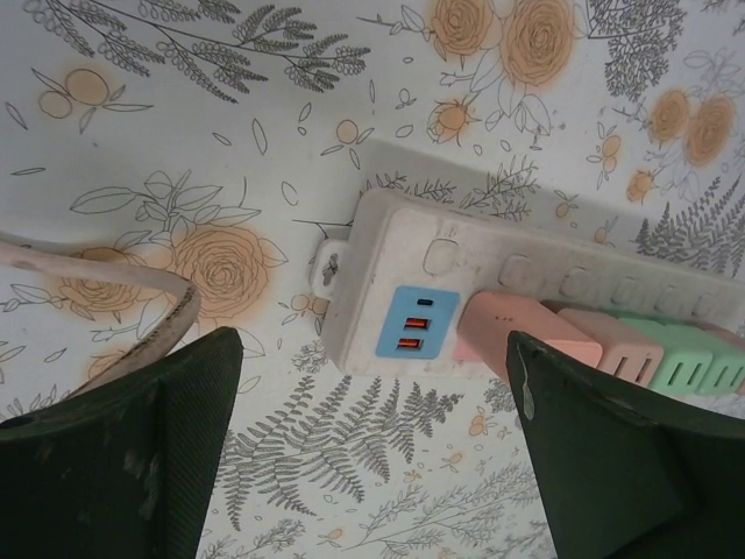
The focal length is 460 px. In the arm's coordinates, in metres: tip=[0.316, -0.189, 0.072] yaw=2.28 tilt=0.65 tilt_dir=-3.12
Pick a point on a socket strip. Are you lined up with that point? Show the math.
Socket strip: at (373, 252)
Where the gripper would land if it went straight down: (314, 277)
Gap right in the image ≈ 0.016 m
Gap up in the image ≈ 0.018 m
Image right, in the arm's axes = (cos(yaw), sin(yaw)) = (cos(2.28), sin(2.28)) = (-0.651, 0.759)
Image up, in the arm's axes = (-sin(yaw), cos(yaw)) = (-0.759, -0.651)
Move = gap right × image right + gap up × image up = 0.016 × (-0.651, 0.759) + 0.018 × (-0.759, -0.651) = (-0.024, 0.000) m
Goal = tip + move = (0.316, -0.189) + (-0.024, 0.000) = (0.292, -0.189) m
Length of the move = √((-0.024)² + 0.000²) = 0.024 m
Lined up (within 0.02 m)? 0.024 ≥ 0.02, so no
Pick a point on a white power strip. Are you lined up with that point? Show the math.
White power strip: at (396, 252)
Where the gripper would land if it went straight down: (314, 277)
Gap right in the image ≈ 0.026 m
Gap up in the image ≈ 0.016 m
Image right, in the arm's axes = (cos(yaw), sin(yaw)) = (cos(2.28), sin(2.28)) = (-0.651, 0.759)
Image up, in the arm's axes = (-sin(yaw), cos(yaw)) = (-0.759, -0.651)
Move = gap right × image right + gap up × image up = 0.026 × (-0.651, 0.759) + 0.016 × (-0.759, -0.651) = (-0.029, 0.009) m
Goal = tip + move = (0.316, -0.189) + (-0.029, 0.009) = (0.287, -0.180) m
Length of the move = √((-0.029)² + 0.009²) = 0.030 m
Lined up (within 0.02 m)? 0.030 ≥ 0.02, so no
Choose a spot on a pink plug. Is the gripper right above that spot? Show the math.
Pink plug: at (494, 315)
Where the gripper would land if it went straight down: (314, 277)
Gap right in the image ≈ 0.063 m
Gap up in the image ≈ -0.012 m
Image right, in the arm's axes = (cos(yaw), sin(yaw)) = (cos(2.28), sin(2.28)) = (-0.651, 0.759)
Image up, in the arm's axes = (-sin(yaw), cos(yaw)) = (-0.759, -0.651)
Move = gap right × image right + gap up × image up = 0.063 × (-0.651, 0.759) + (-0.012) × (-0.759, -0.651) = (-0.032, 0.056) m
Goal = tip + move = (0.316, -0.189) + (-0.032, 0.056) = (0.284, -0.133) m
Length of the move = √((-0.032)² + 0.056²) = 0.064 m
Lined up (within 0.02 m)? 0.064 ≥ 0.02, so no
